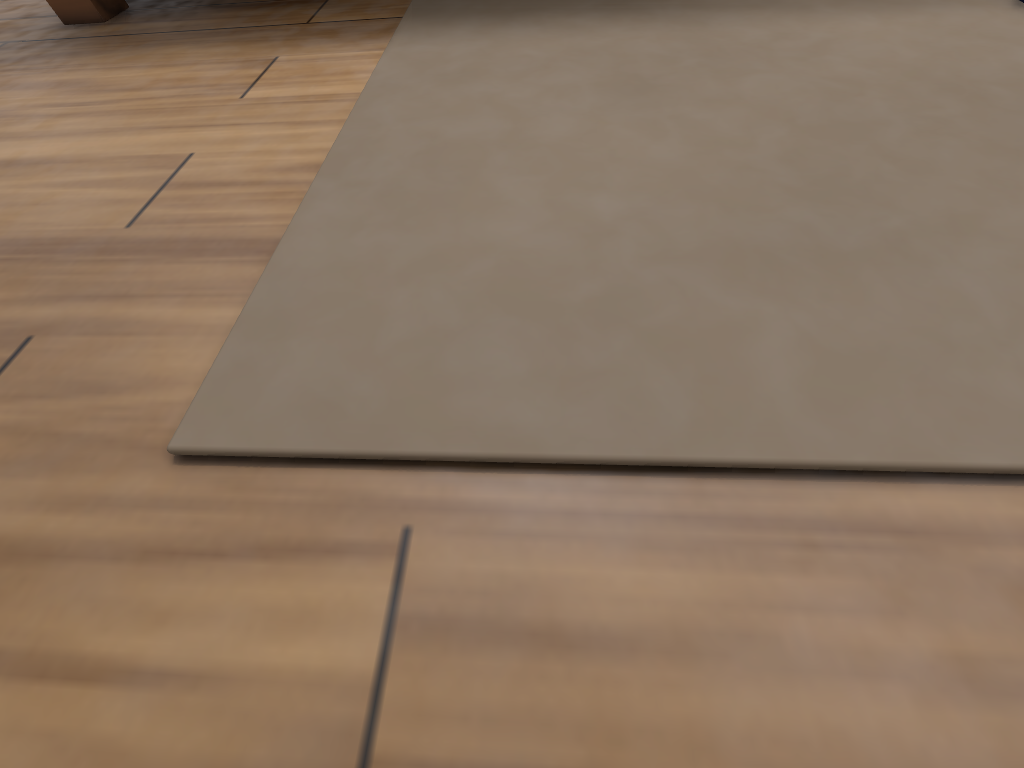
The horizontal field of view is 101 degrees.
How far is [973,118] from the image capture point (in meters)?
0.384

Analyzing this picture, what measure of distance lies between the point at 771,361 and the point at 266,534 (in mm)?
300

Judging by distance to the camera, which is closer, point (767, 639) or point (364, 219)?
point (767, 639)

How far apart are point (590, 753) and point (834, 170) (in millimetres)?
444

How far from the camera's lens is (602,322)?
277 millimetres

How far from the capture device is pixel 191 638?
19.9 cm

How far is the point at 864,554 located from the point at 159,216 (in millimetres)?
585

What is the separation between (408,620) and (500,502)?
69 millimetres

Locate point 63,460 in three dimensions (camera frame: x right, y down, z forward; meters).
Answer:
(-0.272, 0.046, 0.257)

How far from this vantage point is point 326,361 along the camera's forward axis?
27.4 centimetres

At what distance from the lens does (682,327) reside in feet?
0.889

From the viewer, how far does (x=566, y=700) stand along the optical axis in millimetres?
177

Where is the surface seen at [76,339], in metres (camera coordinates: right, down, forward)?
(-0.322, -0.033, 0.313)

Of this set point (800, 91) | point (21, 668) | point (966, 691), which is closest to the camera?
point (966, 691)

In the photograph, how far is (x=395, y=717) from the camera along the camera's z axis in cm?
17.7

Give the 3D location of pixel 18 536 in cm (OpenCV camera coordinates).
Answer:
(-27.0, 8.3, 23.2)

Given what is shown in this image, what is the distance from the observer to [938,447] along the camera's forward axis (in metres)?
0.217

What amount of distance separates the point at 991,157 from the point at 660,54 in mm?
337

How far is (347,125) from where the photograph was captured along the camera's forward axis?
45.3cm

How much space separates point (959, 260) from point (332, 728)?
456mm

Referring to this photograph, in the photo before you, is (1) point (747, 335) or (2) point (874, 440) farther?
(1) point (747, 335)

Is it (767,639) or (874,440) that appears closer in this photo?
(767,639)

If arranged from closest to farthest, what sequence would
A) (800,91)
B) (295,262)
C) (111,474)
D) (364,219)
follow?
(111,474) → (295,262) → (364,219) → (800,91)
